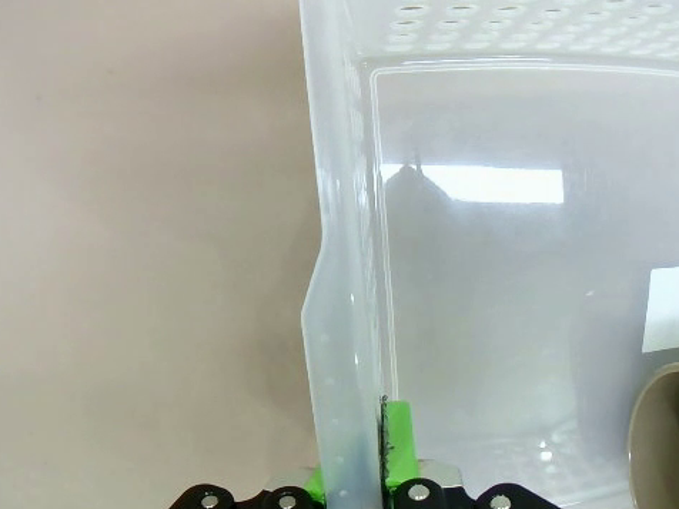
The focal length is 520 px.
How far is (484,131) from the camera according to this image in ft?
0.566

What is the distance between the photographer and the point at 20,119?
182 millimetres

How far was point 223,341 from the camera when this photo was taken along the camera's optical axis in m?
0.200

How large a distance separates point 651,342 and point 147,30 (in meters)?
0.236

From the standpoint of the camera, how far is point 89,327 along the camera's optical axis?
20.2 centimetres

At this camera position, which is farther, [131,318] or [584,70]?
[131,318]

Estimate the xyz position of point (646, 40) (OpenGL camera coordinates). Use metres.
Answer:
(0.099, 0.071, -0.137)

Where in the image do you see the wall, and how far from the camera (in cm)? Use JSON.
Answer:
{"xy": [340, 287], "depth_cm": 10.9}

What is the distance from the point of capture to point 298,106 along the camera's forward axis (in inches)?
6.95

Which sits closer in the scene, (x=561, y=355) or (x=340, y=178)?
(x=340, y=178)

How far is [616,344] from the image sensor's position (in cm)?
18.9

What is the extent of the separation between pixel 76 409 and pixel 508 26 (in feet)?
0.768

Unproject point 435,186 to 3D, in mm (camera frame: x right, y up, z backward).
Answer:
(34, 24, -178)

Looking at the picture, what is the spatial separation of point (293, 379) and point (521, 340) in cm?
9.1

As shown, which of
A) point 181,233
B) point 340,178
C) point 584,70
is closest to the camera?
point 340,178

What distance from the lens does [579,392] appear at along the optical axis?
194 millimetres

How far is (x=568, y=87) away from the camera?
167mm

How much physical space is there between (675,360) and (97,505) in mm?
289
